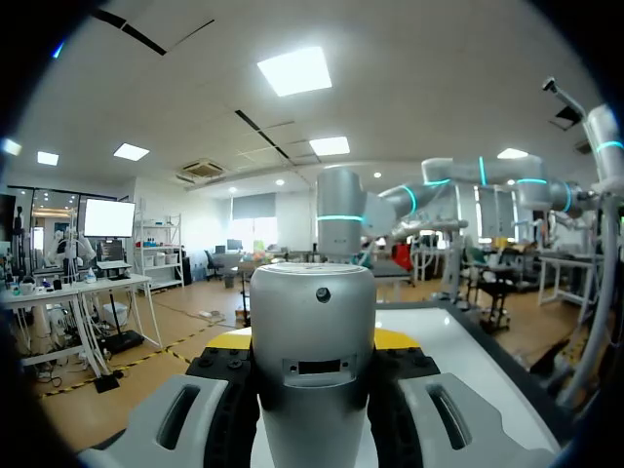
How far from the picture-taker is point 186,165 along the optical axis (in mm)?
3324

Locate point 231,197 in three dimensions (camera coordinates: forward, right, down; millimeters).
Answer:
(5511, -2448, -1244)

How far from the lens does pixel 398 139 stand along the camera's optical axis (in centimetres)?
289.5

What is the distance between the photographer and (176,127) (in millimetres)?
2037

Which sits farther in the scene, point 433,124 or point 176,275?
point 176,275

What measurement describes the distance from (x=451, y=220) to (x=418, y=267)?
298.1 cm

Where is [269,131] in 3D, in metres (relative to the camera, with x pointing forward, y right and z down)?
(2.650, -0.684, -1.592)

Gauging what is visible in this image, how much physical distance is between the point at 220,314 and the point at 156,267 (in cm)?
212.9

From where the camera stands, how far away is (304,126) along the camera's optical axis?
2.593 meters

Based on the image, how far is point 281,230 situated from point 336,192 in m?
4.787

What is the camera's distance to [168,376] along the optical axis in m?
1.035

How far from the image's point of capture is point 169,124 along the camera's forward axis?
6.244 feet

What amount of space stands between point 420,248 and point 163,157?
5.736 metres

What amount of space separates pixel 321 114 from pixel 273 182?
274.6cm

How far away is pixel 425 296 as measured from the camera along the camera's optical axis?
3.041 meters

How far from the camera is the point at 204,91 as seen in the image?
1.526 meters

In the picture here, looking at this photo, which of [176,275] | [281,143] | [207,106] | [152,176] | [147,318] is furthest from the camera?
[176,275]

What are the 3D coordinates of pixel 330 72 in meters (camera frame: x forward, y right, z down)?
(1.522, 0.130, -1.641)

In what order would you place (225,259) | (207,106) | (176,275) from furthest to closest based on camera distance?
(225,259) > (176,275) > (207,106)

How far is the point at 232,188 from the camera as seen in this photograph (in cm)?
491.0

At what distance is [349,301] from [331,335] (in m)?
0.014

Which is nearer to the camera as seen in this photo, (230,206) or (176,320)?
(176,320)

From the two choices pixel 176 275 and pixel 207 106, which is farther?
pixel 176 275
